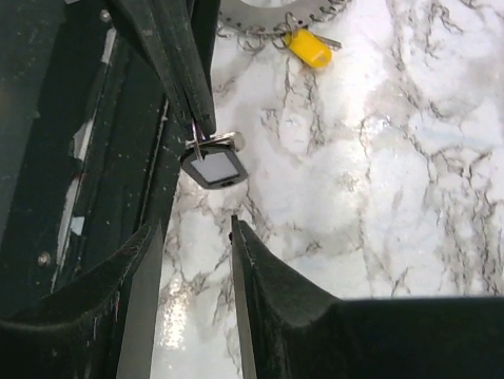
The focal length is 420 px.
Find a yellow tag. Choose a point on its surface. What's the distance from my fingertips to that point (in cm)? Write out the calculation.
Where the fingertips would meet: at (195, 230), depth ≈ 14.9 cm
Yellow tag: at (309, 49), depth ≈ 35.8 cm
Forward = object depth - fingertip depth = 35.8 - 14.9 = 20.9 cm
Right of the fingertips ≈ 9.0 cm
Down from the fingertips ≈ -12.9 cm
Distance = sqrt(forward^2 + right^2 + down^2) = sqrt(20.9^2 + 9.0^2 + (-12.9)^2) = 26.2 cm
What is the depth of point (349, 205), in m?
0.34
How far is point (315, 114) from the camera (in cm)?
35.6
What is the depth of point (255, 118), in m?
0.36
